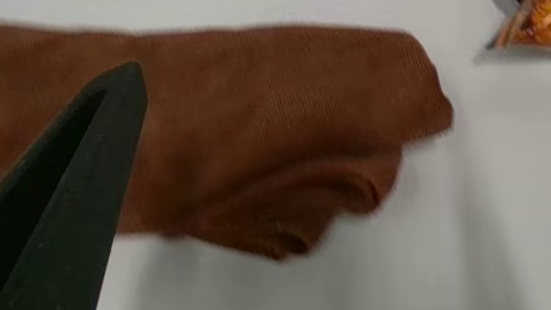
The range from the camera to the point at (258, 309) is 232 mm.
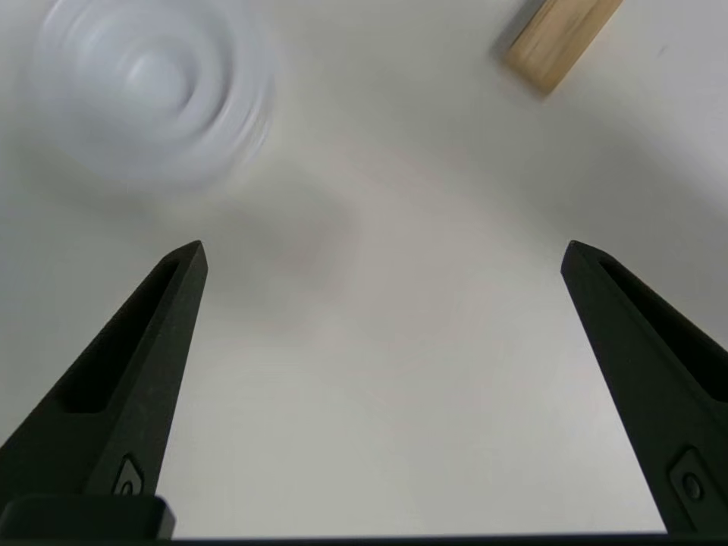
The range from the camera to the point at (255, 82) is 219 mm.
